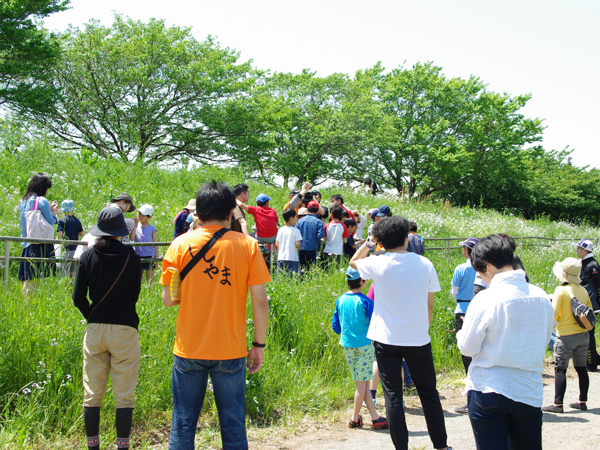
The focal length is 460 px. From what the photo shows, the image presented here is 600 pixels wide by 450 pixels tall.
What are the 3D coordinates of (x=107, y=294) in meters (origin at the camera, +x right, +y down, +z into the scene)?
(-1.43, 0.51, 3.46)

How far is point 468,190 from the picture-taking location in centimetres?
3769

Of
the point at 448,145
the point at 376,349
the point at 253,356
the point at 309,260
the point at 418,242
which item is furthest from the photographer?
the point at 448,145

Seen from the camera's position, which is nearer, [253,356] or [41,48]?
[253,356]

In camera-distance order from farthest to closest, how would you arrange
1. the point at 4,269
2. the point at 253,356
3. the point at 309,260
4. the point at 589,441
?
the point at 309,260 > the point at 4,269 > the point at 589,441 > the point at 253,356

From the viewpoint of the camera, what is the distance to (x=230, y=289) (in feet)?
9.43

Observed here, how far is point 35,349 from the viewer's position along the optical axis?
420cm

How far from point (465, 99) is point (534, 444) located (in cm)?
3618

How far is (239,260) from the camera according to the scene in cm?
289

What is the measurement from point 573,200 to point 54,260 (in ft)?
130

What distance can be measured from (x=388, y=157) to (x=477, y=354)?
33268mm

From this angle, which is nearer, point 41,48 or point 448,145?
point 41,48

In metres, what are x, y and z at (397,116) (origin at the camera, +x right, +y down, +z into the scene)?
(7.56, -8.45, 35.61)

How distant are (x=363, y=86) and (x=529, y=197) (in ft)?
51.5

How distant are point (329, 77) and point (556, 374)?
2843 centimetres

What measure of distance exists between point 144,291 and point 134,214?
4867 mm

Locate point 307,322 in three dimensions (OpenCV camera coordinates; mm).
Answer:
(97, 1267, 5996)

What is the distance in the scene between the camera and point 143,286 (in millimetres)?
5984

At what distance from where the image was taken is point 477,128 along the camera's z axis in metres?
34.5

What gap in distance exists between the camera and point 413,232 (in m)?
6.56

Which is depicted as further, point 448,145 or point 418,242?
point 448,145

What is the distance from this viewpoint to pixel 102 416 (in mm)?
3956

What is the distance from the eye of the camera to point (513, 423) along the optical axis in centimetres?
269
